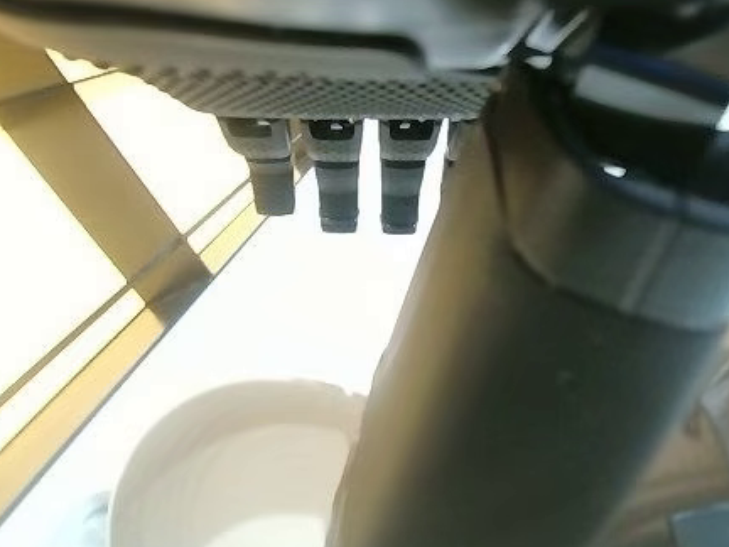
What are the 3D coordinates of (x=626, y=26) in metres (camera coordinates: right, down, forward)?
(0.025, -0.024, 0.048)

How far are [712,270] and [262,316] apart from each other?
60.9 cm

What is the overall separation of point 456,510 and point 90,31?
7.1cm

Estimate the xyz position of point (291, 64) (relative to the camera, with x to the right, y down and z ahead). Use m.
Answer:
(-0.009, -0.026, 0.064)

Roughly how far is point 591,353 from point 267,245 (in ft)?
2.756

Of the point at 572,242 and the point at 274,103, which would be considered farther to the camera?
the point at 274,103

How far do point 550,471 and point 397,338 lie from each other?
2.6 centimetres

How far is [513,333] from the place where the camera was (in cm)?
5.5

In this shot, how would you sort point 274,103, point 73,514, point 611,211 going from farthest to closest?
point 73,514, point 274,103, point 611,211

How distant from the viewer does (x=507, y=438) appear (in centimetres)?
6.1

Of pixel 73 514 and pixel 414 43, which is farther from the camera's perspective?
pixel 73 514

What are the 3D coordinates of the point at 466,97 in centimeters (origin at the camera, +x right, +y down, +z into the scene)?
(1.5, -2.5, 7.3)

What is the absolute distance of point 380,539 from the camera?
3.04 inches

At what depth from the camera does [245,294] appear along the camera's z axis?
0.753m

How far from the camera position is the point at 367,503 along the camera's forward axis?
0.080 m

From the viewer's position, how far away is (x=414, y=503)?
0.071m

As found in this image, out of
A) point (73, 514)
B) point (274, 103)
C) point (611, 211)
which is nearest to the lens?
point (611, 211)

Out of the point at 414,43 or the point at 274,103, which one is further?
the point at 274,103

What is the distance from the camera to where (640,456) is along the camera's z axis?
0.059 metres

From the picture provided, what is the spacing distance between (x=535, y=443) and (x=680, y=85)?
4.1 centimetres

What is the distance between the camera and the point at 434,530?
7.2 centimetres

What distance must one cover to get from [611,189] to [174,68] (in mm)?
54

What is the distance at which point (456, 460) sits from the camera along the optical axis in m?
0.065
